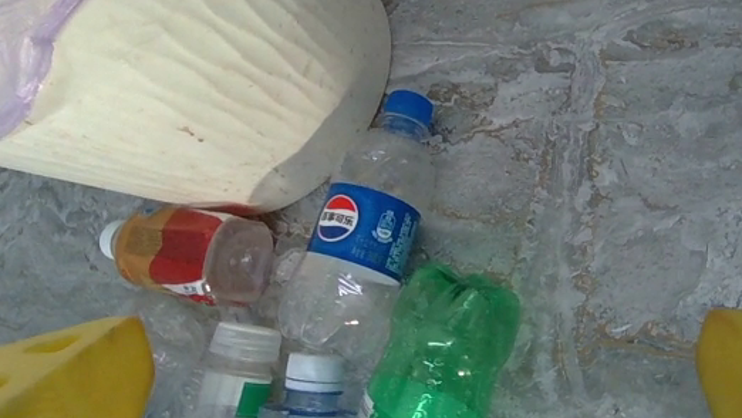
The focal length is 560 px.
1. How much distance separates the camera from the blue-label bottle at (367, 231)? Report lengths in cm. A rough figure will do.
30
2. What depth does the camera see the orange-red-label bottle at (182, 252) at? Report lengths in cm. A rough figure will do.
34
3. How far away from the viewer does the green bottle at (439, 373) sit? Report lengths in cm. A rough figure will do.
25
